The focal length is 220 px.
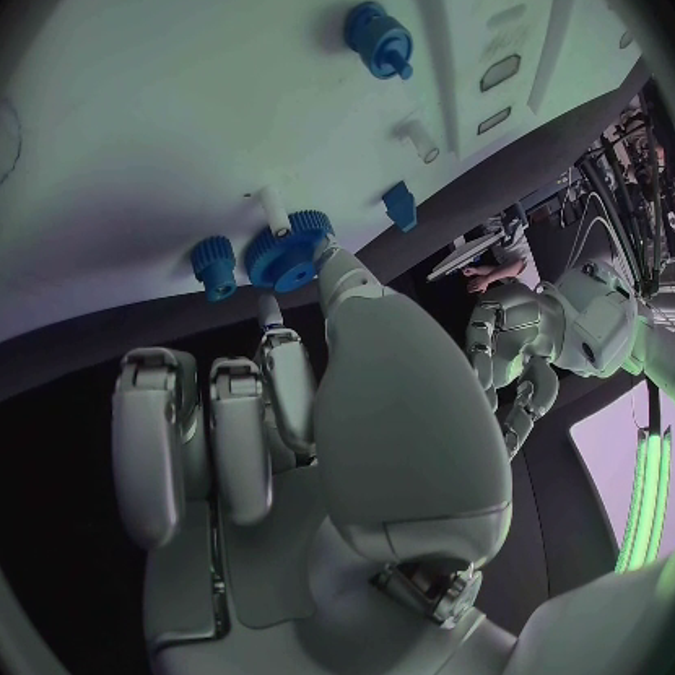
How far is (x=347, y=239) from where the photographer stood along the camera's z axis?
0.183 meters

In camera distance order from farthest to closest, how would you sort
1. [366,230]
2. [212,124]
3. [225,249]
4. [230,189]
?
1. [366,230]
2. [225,249]
3. [230,189]
4. [212,124]

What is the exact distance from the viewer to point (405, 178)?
128mm

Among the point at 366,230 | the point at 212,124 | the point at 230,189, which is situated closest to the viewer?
the point at 212,124

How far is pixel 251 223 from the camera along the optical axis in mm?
98

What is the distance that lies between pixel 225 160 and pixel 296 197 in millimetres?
45

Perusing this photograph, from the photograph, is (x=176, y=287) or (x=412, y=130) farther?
(x=176, y=287)

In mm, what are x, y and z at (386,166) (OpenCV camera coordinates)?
(28, -78, 109)

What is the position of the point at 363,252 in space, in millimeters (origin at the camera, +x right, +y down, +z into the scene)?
(30, -78, 244)

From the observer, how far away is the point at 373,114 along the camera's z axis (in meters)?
0.071

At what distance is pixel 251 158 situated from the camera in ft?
0.215

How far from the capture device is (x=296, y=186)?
0.303 ft

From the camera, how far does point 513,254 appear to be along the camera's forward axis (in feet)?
4.113

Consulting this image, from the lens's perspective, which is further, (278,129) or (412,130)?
(412,130)

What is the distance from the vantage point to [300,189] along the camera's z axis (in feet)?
0.314

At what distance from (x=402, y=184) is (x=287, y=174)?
0.085 metres

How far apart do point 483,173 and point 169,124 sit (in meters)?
0.248

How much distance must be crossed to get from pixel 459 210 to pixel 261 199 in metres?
0.283

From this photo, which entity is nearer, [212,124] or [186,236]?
[212,124]

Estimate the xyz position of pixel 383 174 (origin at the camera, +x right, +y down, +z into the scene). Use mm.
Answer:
(28, -77, 115)

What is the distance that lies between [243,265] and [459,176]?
7.34 inches

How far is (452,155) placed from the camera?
121 mm

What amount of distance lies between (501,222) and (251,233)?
5.420 ft
